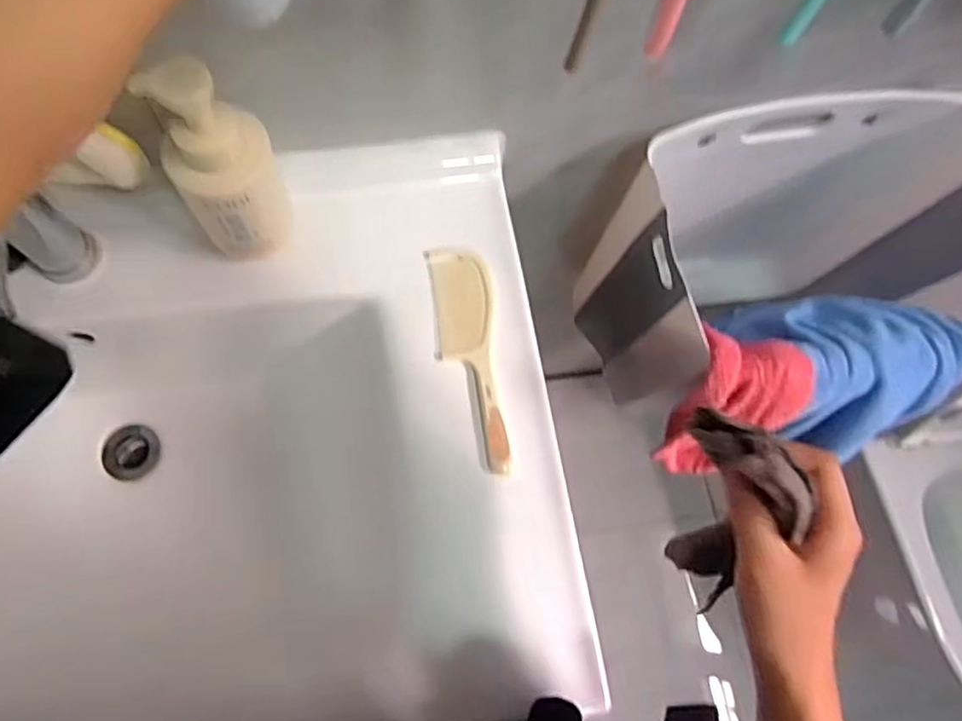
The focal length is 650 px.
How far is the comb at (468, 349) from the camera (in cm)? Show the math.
Opposite edges: (467, 251), (495, 475)
Physical size ≈ 19.2 cm
Size in the image = √((495 - 467)² + (475 - 251)²) = 226 px
Depth = focal length × physical size / size in the image = 650 × 19.2 / 226 = 55.2 cm
